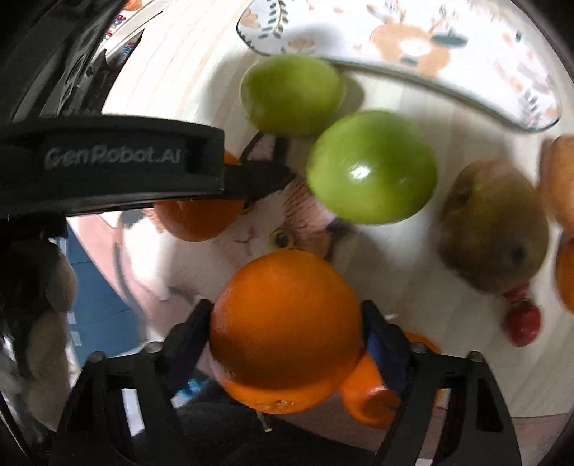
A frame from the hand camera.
Q: From where this photo was taken, how far away is the spot at pixel <173, 292>? Tell me briefly.
A: 199 mm from the camera.
Q: From where this photo was taken, how far away is the spot at pixel <226, 362>? Tell me briefly.
A: 79 mm from the camera.
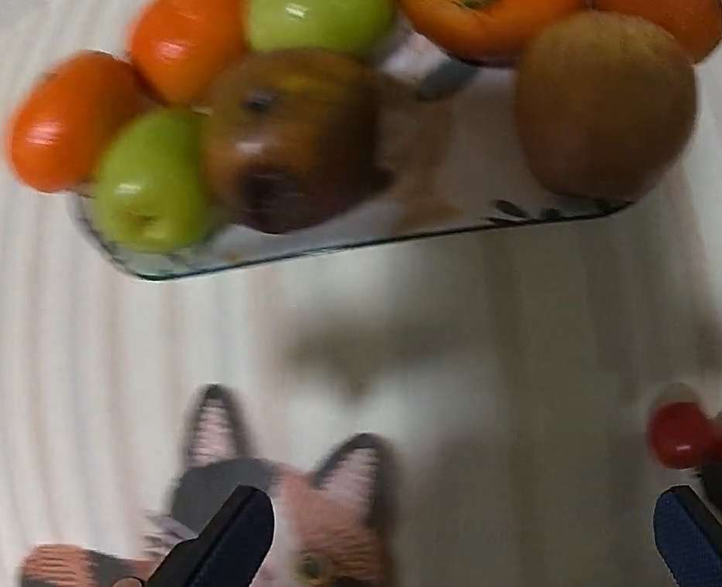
Q: From where this photo was taken, how far away is the spot at pixel <129, 73>? Tell me briefly.
A: 162 mm from the camera.
Q: From where this photo was taken, how far away is the spot at pixel <364, 151>? Tell me briefly.
A: 143 mm from the camera.
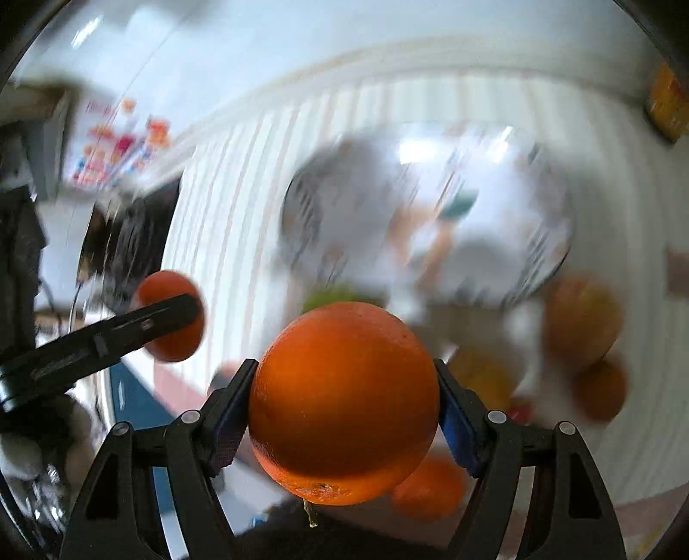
Q: From where this photo was taken, how far away is the spot at pixel <274, 463>? Tell me briefly.
A: 77 mm from the camera.
Q: From where this photo was taken, how far away is the spot at pixel <291, 448>? Tell me briefly.
A: 74 mm from the camera.
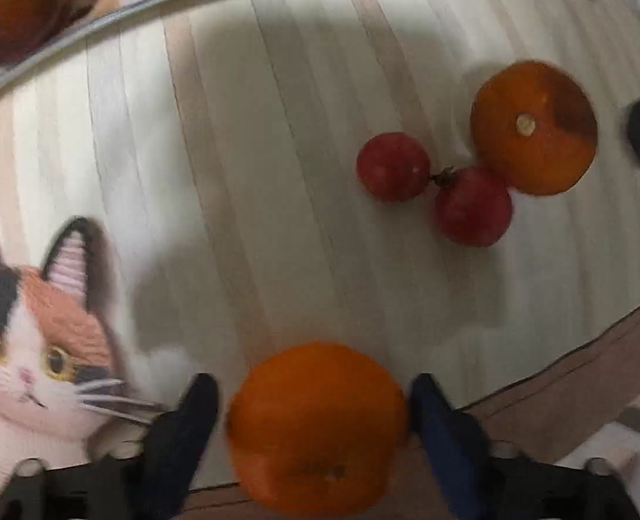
Q: From where this photo was taken, how far away is the spot at pixel <315, 83>? Tell me briefly.
A: 132 mm from the camera.
Q: From where this photo was taken, how far away is the spot at pixel <377, 130>? Tell me briefly.
A: 137 mm from the camera.
